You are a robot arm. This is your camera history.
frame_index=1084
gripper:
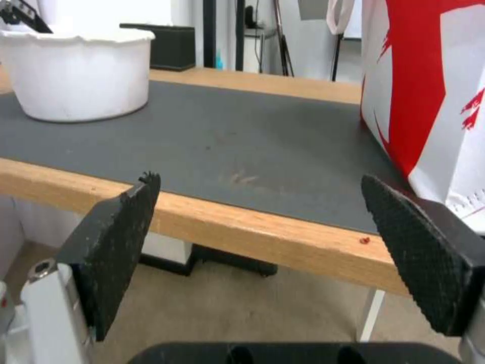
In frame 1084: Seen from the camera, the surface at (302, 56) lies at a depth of 2.866 metres.
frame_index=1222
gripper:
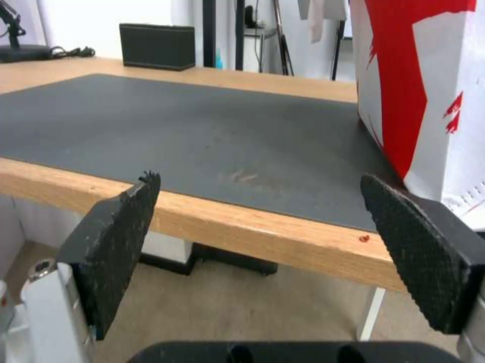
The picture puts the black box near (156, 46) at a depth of 0.751 metres.
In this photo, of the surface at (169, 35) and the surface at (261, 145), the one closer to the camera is the surface at (261, 145).
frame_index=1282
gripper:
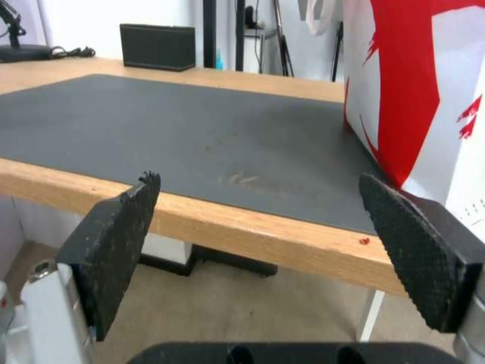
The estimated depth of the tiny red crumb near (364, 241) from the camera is 0.213 metres.
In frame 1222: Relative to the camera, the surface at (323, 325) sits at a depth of 1.044 metres.
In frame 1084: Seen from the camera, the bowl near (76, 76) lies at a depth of 0.336 metres.
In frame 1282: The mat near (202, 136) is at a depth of 0.363 metres.
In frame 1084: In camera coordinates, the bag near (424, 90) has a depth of 0.222 metres.
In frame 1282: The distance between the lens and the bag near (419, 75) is 0.224 metres.
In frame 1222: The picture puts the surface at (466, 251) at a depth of 0.074 metres.
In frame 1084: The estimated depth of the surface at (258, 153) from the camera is 0.328 metres.
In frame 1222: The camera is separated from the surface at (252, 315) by 1.070 metres.
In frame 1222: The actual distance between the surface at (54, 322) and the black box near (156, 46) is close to 0.796 metres.
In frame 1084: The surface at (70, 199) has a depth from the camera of 0.256 metres.
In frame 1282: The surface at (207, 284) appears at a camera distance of 1.180 metres.
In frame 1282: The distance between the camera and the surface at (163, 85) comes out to 0.604 metres.
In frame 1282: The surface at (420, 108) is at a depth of 0.227 metres.
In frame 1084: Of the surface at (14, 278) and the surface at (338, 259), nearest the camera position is the surface at (338, 259).
